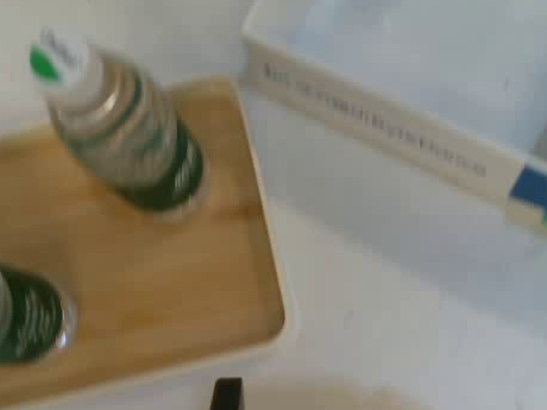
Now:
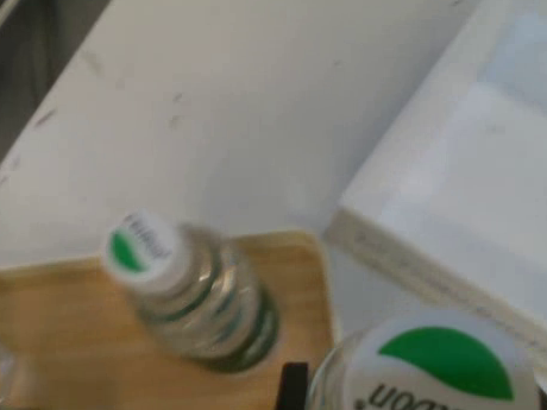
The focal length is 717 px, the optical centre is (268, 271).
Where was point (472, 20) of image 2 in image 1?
out of view
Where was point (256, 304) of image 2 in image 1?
[173, 130]
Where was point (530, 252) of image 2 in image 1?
[422, 69]
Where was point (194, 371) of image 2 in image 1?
[137, 221]
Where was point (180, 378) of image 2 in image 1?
[125, 229]
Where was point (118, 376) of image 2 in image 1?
[69, 235]
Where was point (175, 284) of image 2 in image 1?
[89, 99]
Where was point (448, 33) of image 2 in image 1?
out of view
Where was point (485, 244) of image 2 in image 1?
[383, 68]
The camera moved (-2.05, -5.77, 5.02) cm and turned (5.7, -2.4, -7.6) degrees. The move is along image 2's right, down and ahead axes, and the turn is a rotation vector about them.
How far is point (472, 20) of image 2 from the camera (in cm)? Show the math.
In image 1: out of view, so can't triangulate
Depth by eye ≈ 43.8 cm
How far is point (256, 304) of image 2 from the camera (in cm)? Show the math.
In image 1: (173, 130)
Lens distortion: small
Without the rotation = (173, 130) rotated by (-5.7, 2.4, 7.6) degrees = (219, 194)
Parallax in y = 194 - 304 = -110 px
Pixels from centre = 194 - 271 = -77 px
Depth = (focal length * move down - pixels from centre * move ahead) / parallax = (717 * (-5.77) - (-77) * 5.02) / (-110) = (-4137.09 - (-386.54)) / (-110) = -3750.55 / (-110) = 34.1 cm
